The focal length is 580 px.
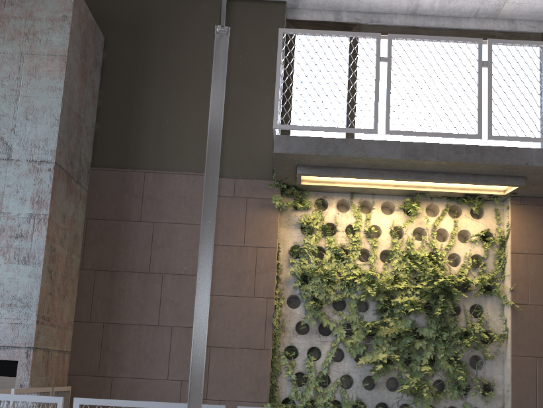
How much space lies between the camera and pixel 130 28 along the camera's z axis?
20.9 ft

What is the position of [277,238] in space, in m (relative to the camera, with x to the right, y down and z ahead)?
(0.06, 0.34, 5.77)

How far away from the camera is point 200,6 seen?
21.0 ft

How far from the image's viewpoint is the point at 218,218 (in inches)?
230

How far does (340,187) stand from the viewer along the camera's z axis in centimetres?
585

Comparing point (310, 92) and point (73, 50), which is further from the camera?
point (310, 92)

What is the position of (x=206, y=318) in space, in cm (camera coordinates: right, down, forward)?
(-27, 48, 240)

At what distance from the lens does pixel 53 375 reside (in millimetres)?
5005

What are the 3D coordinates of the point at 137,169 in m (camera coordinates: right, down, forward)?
(-1.32, -0.32, 5.89)

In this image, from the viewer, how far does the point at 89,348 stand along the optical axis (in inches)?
212

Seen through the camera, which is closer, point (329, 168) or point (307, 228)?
point (329, 168)

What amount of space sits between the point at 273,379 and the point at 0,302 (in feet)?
8.19

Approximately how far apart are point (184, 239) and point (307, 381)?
1.82 meters

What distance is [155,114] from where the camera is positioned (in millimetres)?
6070

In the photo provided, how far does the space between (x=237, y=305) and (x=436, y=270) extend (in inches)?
79.0

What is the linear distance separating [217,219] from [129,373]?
1.71 m

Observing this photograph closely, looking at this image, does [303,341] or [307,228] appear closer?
[303,341]

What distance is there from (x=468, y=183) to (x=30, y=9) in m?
4.19

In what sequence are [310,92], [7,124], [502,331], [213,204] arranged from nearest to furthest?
[213,204] < [7,124] < [502,331] < [310,92]

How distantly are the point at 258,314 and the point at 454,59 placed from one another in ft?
11.3

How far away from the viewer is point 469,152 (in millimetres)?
5056

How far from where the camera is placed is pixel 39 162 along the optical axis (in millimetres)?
5079

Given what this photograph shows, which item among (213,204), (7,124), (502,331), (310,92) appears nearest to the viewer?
(213,204)
